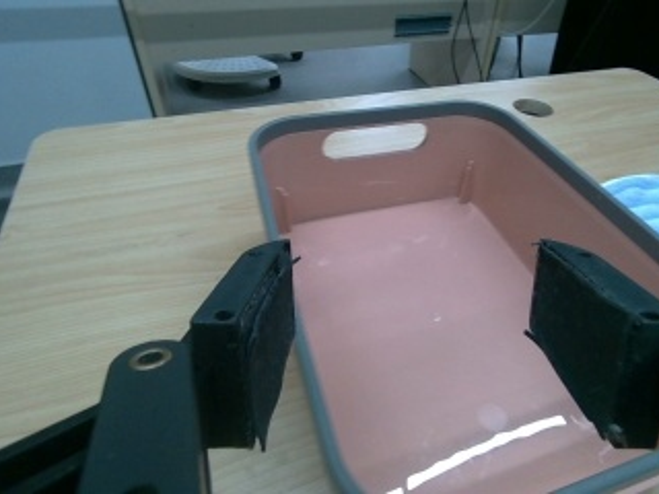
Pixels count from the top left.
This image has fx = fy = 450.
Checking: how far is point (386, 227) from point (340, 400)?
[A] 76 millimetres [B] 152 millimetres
B

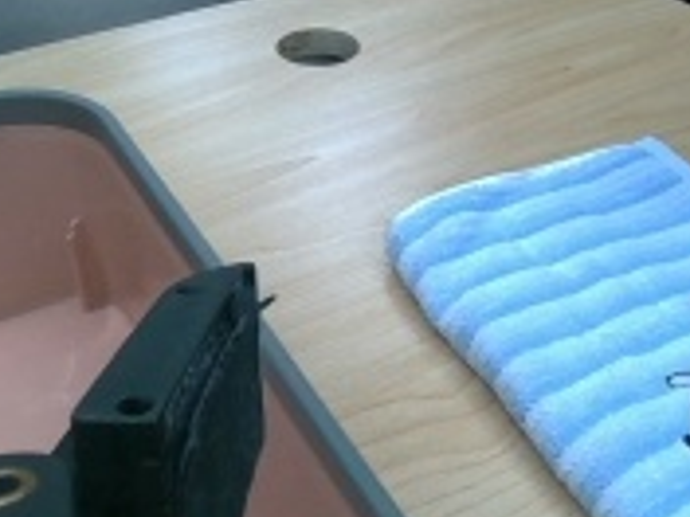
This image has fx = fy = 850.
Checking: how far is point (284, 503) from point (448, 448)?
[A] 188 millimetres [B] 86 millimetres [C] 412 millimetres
B

